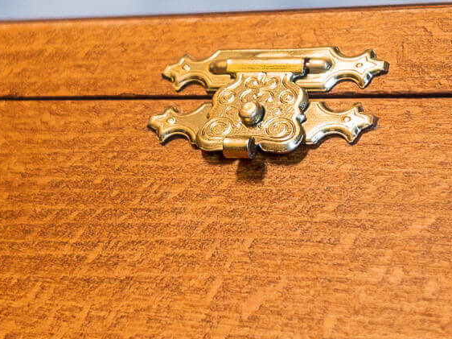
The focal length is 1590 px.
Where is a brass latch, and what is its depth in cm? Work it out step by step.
Location: (267, 100)
Edge pixels: (149, 117), (388, 68)
Size in pixels = sqrt((388 - 149)**2 + (117 - 68)**2) = 244 px
Actual size ~ 4.0 cm
Distance = focal length * actual size / size in pixels = 1590 * 4.0 / 244 = 26.1 cm
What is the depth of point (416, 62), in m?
0.257
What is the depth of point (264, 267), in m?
0.243
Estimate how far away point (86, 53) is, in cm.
27.9
